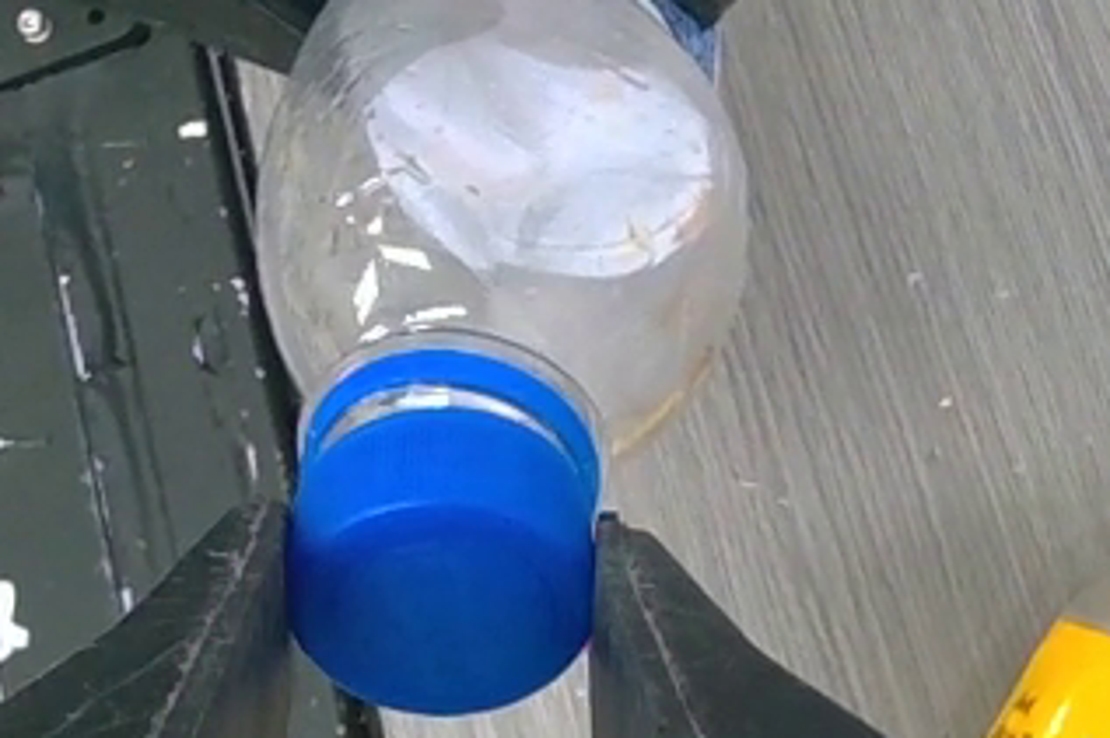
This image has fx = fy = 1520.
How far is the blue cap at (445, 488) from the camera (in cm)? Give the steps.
Physical span: about 3.4 cm
Edge pixels: (433, 715), (453, 349)
Span in pixels = sqrt((453 - 433)^2 + (715 - 349)^2) = 367 px
Distance from the camera = focal length * physical span / span in pixels = 1520 * 3.4 / 367 = 14.1 cm
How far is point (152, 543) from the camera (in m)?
0.45
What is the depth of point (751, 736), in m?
0.09
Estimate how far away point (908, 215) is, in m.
0.41
